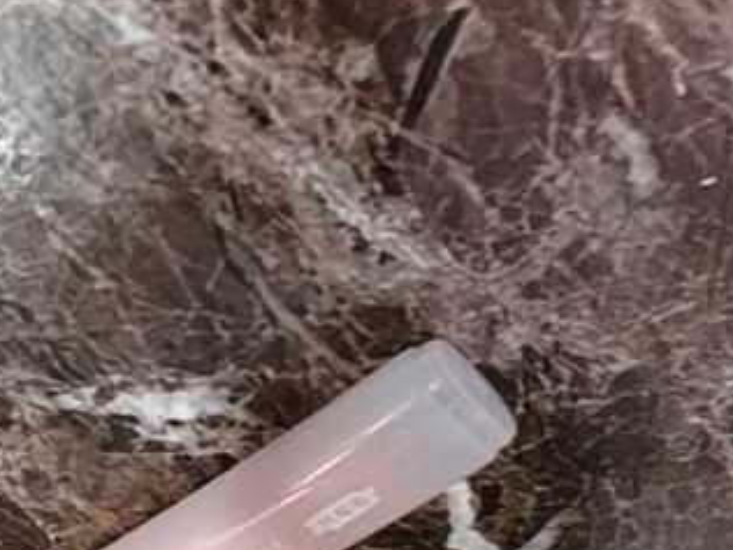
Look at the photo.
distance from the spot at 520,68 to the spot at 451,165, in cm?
approximately 1.6 cm

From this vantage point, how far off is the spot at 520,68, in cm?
approximately 9.7 cm

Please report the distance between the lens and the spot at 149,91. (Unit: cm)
approximately 9.2 cm

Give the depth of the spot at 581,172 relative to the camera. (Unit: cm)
approximately 10.7 cm

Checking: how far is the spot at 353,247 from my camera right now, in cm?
approximately 10.8 cm

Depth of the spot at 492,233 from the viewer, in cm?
approximately 11.0 cm

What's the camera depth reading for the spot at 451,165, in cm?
approximately 10.3 cm

